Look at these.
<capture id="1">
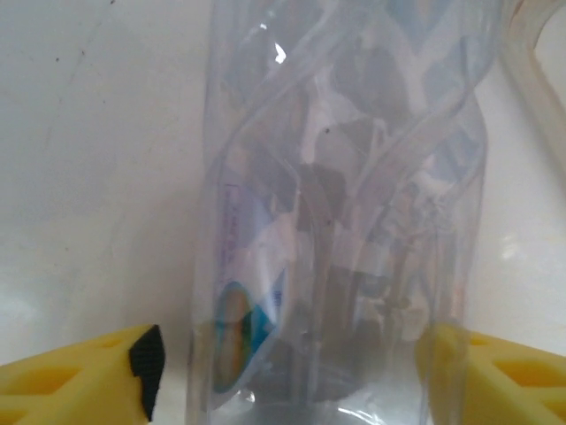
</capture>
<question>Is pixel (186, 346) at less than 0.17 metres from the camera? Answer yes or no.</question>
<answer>yes</answer>
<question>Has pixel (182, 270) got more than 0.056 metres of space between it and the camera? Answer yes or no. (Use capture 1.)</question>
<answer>yes</answer>
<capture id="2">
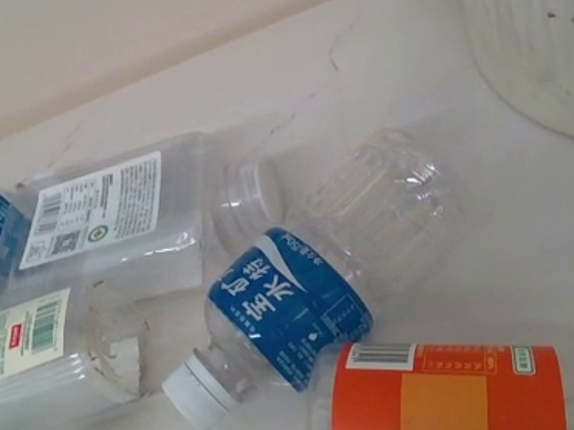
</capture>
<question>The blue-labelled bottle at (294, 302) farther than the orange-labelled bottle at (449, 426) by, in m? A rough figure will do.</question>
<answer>0.05 metres</answer>
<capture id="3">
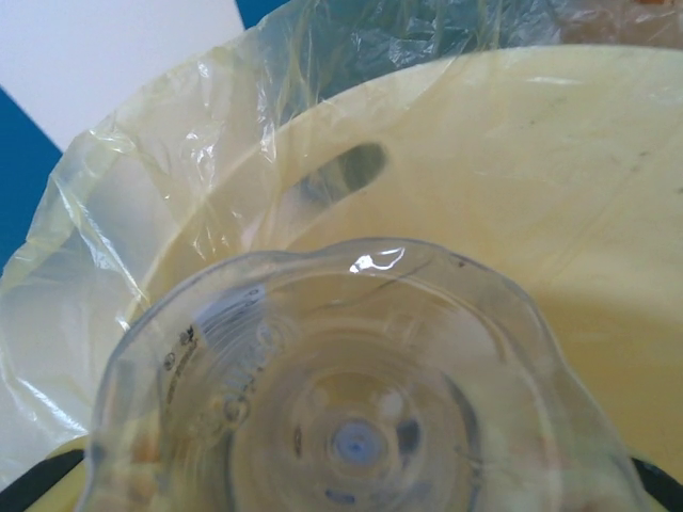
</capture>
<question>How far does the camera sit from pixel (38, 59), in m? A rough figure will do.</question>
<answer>0.19 metres</answer>
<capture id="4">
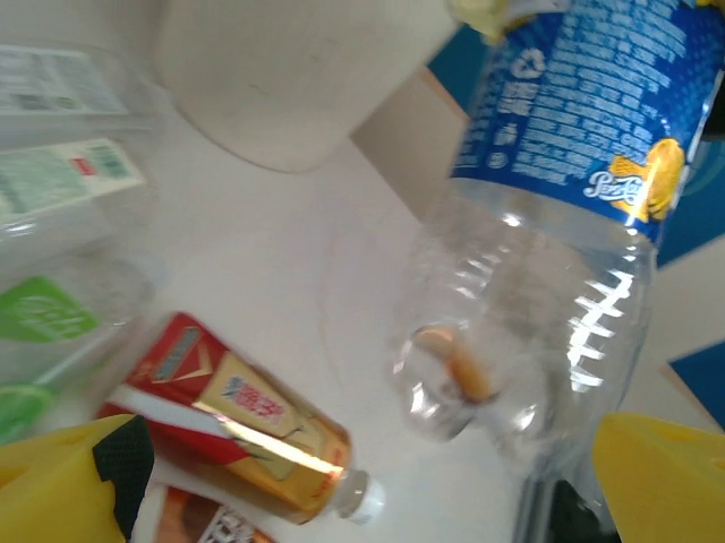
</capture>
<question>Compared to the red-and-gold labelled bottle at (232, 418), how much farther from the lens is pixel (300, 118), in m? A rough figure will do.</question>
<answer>0.20 metres</answer>
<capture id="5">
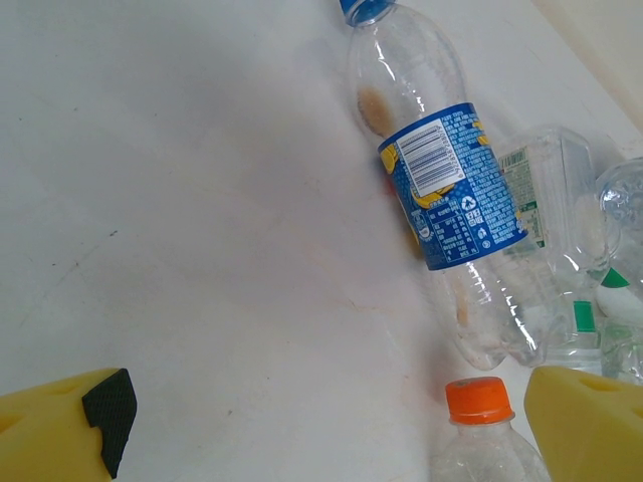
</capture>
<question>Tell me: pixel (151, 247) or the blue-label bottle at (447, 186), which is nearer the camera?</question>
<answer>pixel (151, 247)</answer>
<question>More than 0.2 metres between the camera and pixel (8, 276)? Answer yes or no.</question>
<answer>no</answer>
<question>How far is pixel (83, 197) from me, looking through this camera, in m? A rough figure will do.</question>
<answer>0.16 metres</answer>
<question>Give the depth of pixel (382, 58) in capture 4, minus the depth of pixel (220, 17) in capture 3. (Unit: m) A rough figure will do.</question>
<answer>0.20 metres</answer>
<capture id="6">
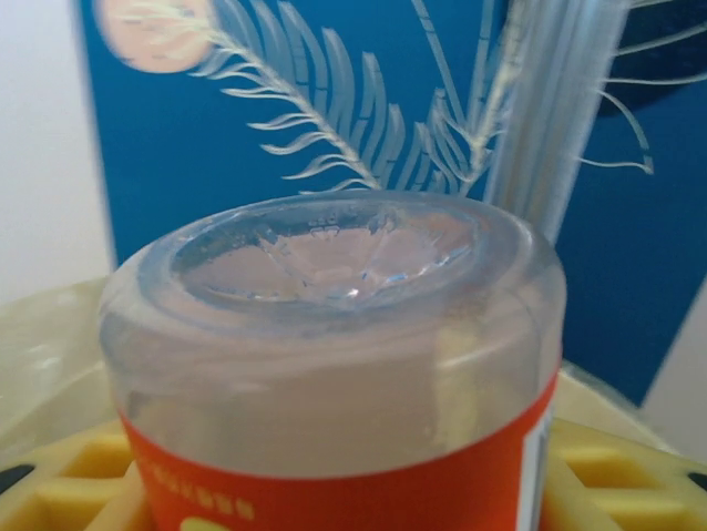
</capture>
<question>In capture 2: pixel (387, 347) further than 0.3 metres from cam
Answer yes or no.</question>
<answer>no</answer>
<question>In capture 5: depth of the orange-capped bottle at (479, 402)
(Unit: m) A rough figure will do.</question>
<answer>0.19 metres</answer>
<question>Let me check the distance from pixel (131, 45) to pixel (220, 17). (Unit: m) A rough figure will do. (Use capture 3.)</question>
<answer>0.04 metres</answer>
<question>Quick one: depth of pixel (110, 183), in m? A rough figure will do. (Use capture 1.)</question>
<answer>0.10 metres</answer>
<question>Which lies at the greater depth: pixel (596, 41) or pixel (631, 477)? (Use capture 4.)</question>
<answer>pixel (596, 41)</answer>
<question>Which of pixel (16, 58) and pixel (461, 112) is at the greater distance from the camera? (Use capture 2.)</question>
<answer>pixel (16, 58)</answer>
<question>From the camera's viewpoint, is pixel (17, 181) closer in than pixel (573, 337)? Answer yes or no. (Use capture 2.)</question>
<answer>no</answer>
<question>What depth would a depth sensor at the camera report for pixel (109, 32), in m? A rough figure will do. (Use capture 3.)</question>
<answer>0.19 metres</answer>
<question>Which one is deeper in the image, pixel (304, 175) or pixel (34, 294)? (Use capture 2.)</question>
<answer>pixel (304, 175)</answer>
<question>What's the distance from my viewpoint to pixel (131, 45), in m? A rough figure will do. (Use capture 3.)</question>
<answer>0.19 metres</answer>
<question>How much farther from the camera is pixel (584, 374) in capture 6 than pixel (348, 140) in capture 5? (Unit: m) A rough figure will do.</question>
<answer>0.06 metres</answer>
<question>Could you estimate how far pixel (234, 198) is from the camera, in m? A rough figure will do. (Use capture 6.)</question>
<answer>0.25 metres</answer>
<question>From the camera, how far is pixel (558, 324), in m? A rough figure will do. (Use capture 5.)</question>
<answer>0.24 metres</answer>
